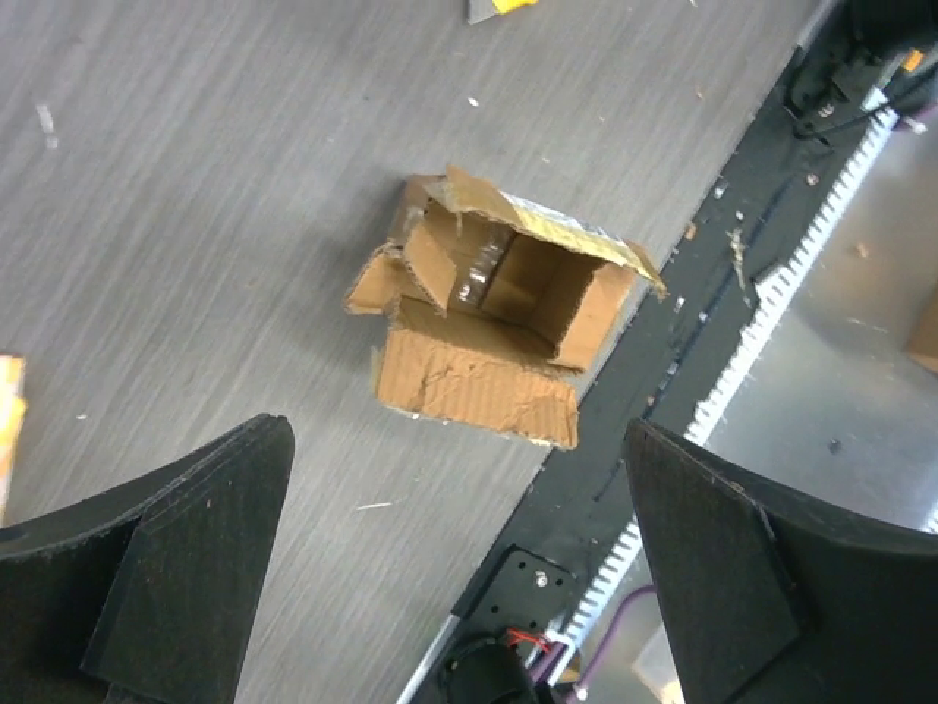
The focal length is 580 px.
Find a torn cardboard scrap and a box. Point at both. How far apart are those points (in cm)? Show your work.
Torn cardboard scrap: at (10, 365), depth ≈ 30.8 cm
Box: at (500, 292), depth ≈ 39.2 cm
Gap in the image plane ≈ 27.4 cm
Depth gap = 39.2 - 30.8 = 8.4 cm
Total distance = √(gap in the image plane² + depth gap²) = √(27.4² + 8.4²) = 28.7 cm
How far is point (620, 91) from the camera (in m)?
0.41
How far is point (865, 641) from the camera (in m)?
0.06
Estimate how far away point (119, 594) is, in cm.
7.4
